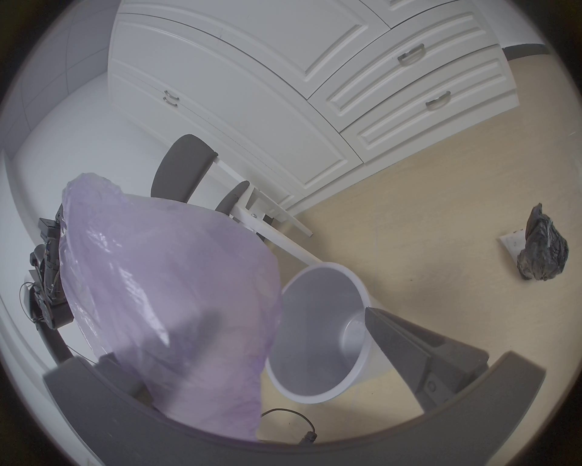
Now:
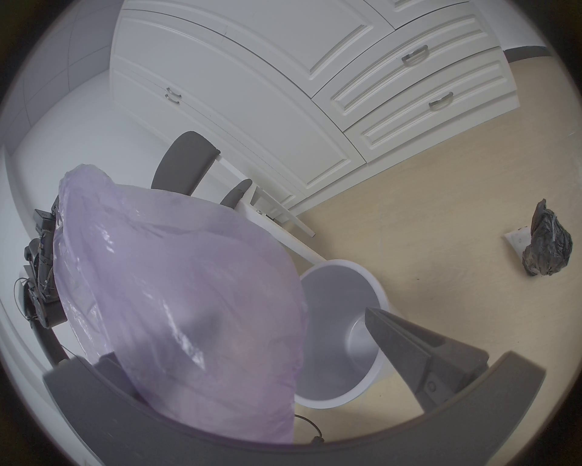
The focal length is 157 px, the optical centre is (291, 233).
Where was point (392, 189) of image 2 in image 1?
[389, 189]
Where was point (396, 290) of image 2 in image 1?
[390, 290]
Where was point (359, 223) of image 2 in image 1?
[356, 223]
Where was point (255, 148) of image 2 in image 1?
[253, 149]
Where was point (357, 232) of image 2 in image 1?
[354, 233]
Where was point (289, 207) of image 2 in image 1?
[287, 207]
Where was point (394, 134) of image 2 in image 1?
[391, 134]
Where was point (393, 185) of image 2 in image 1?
[390, 185]
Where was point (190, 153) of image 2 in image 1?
[189, 156]
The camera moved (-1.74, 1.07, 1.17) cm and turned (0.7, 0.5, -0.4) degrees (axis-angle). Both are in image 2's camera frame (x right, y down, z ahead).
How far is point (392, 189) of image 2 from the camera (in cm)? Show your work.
In image 1: (389, 189)
Lens distortion: too large to triangulate
Estimated depth ≈ 54.8 cm
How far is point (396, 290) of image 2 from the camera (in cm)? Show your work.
In image 1: (390, 290)
Lens distortion: too large to triangulate
Estimated depth ≈ 35.3 cm
